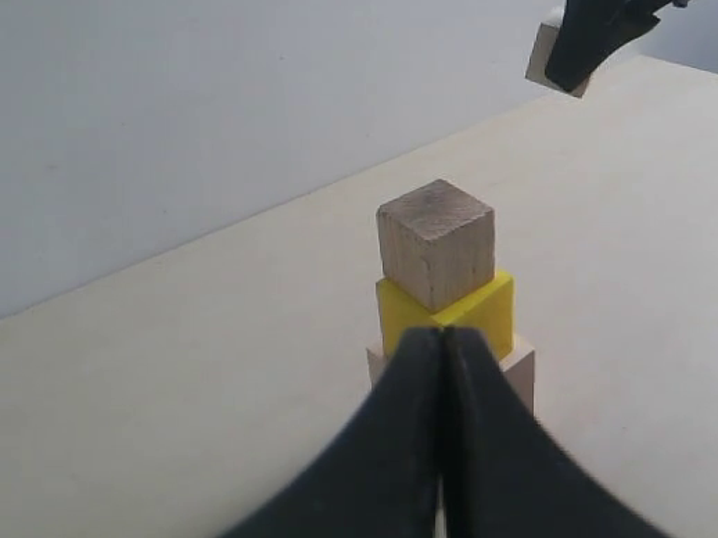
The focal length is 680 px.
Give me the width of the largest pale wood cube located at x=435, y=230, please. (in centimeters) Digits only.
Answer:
7.6
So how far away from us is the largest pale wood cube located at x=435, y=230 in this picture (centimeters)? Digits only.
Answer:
36.9
